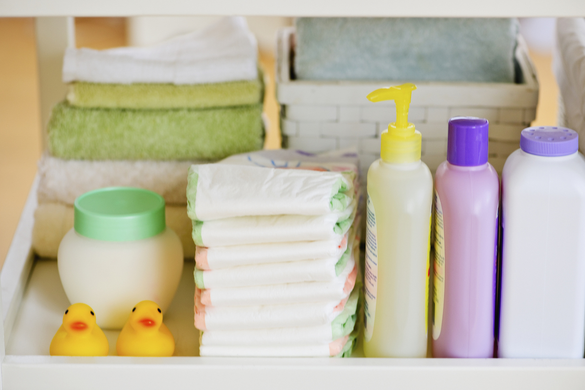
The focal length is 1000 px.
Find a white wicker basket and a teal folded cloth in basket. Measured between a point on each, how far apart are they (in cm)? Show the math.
White wicker basket: at (427, 110), depth ≈ 93.7 cm
Teal folded cloth in basket: at (405, 49), depth ≈ 94.7 cm
Offset in the image plane ≈ 6.2 cm
Depth offset = 94.7 - 93.7 = 1.0 cm
Distance = √(offset in the image plane² + depth offset²) = √(6.2² + 1.0²) = 6.3 cm
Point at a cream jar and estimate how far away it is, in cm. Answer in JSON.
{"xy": [119, 253], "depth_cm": 84.5}
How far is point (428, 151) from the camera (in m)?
0.954
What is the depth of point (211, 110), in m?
0.940
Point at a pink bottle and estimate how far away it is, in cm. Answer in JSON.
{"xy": [465, 243], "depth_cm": 78.0}
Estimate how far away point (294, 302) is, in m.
0.800
